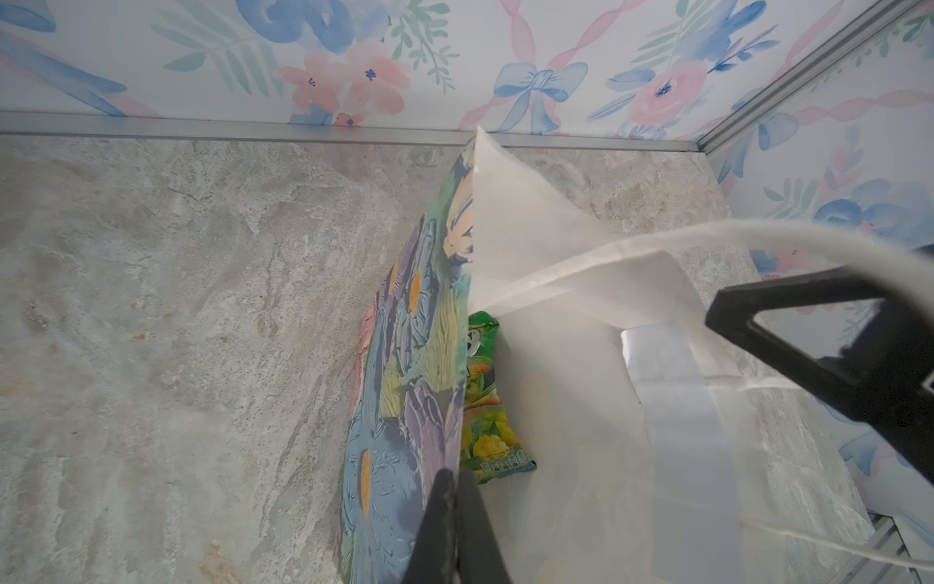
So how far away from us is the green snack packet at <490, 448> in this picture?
roughly 29.0 cm

